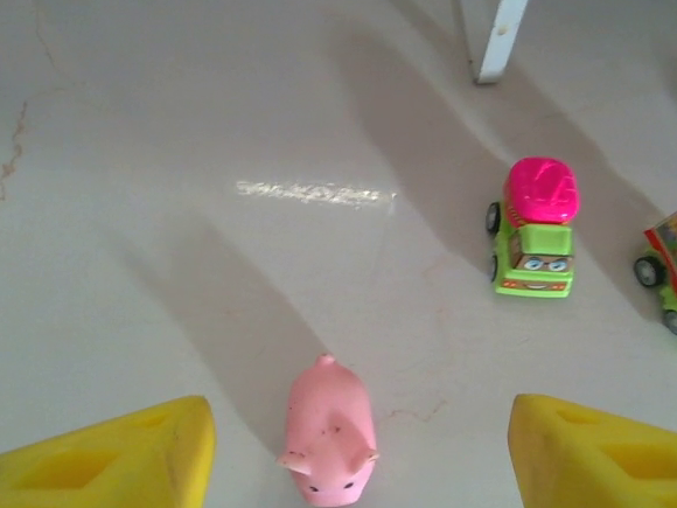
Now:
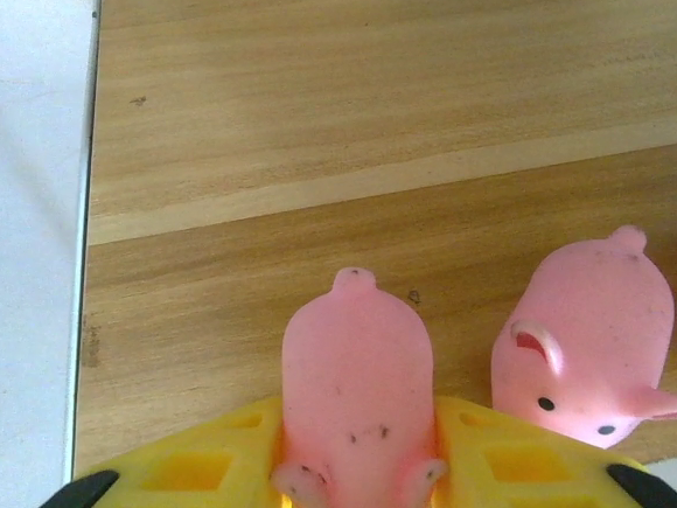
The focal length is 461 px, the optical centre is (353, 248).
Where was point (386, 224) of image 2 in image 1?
out of view
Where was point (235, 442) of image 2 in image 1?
on the gripper
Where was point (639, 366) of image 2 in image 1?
moved
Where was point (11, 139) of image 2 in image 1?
out of view
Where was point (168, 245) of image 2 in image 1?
out of view
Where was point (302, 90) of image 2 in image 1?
out of view
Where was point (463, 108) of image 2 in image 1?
out of view
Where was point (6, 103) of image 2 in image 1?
out of view
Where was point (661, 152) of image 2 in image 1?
out of view
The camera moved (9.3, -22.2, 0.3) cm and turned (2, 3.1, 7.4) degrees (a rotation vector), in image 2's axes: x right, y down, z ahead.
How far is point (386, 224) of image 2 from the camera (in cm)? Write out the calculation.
In image 1: out of view, so can't triangulate
Estimated depth ~ 12.5 cm
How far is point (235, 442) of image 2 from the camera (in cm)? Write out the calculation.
In image 1: it moves with the camera, so can't triangulate
Estimated depth ~ 7.2 cm
